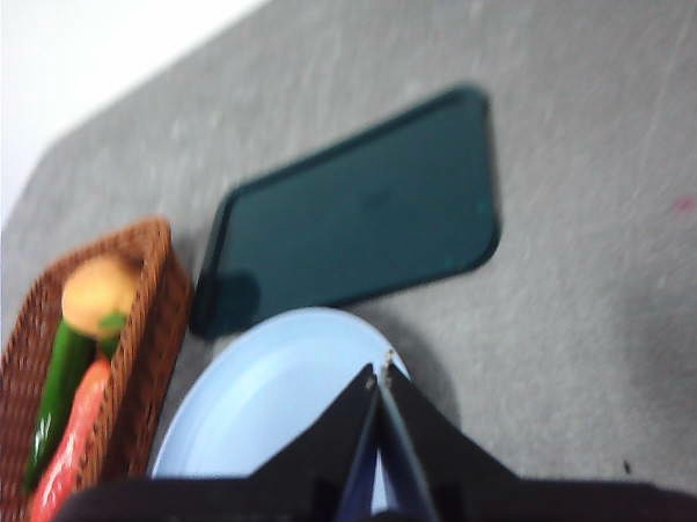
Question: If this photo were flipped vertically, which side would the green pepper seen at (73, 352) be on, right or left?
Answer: Left.

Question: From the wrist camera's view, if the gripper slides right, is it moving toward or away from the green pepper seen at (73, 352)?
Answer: Away from.

